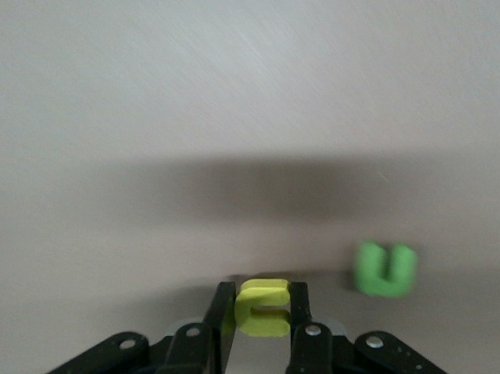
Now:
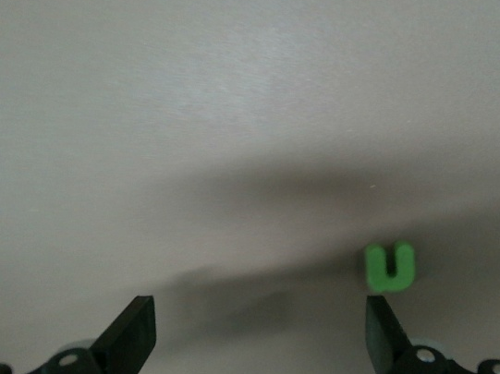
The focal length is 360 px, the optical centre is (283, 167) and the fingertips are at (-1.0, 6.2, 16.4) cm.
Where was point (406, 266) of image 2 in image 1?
[403, 270]
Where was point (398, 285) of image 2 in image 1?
[394, 292]
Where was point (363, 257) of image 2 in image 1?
[358, 254]
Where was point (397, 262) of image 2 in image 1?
[394, 265]
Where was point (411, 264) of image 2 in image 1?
[410, 269]
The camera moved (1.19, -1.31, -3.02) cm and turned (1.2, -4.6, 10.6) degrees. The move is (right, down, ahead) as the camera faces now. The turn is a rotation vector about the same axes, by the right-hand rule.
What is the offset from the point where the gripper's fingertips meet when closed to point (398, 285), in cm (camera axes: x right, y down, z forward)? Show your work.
Same point in image 1: (394, 292)
Lens distortion: small
Corrected for the turn = (394, 292) rotated by (-1.2, 4.6, -10.6) degrees = (450, 278)
Shift in x = 450 - 398 = 52 px
Pixels from centre = 450 - 283 = 167 px
Depth = (focal length × move right - pixels from centre × move ahead) / shift = (360 × 1.19 - 167 × (-3.02)) / 52 = (428.4 - (-504.34)) / 52 = 932.74 / 52 = 17.9 cm
Right of the camera = (x - centre x) × depth / focal length = (398 - 283) × 17.9 / 360 = 5.7 cm
Down from the camera = (y - centre y) × depth / focal length = (285 - 167) × 17.9 / 360 = 5.9 cm
Offset = (right, down, depth) - fingertips = (5.7, 5.9, 17.9) - (-1.0, 6.2, 16.4) = (6.7, -0.3, 1.5) cm
Between the fingers? no
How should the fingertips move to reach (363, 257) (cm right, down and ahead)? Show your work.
Same point in image 1: (358, 254)
Lens distortion: small
Corrected for the turn = (358, 254) rotated by (-1.2, 4.6, -10.6) degrees = (405, 246)
Shift in x = 405 - 363 = 42 px
Pixels from centre = 405 - 283 = 122 px
Depth = (focal length × move right - pixels from centre × move ahead) / shift = (360 × 1.19 - 122 × (-3.02)) / 42 = (428.4 - (-368.44)) / 42 = 796.84 / 42 = 19.0 cm
Right of the camera = (x - centre x) × depth / focal length = (363 - 283) × 19.0 / 360 = 4.2 cm
Down from the camera = (y - centre y) × depth / focal length = (257 - 167) × 19.0 / 360 = 4.8 cm
Offset = (right, down, depth) - fingertips = (4.2, 4.8, 19.0) - (-1.0, 6.2, 16.4) = (5.2, -1.4, 2.6) cm
Between the fingers? no
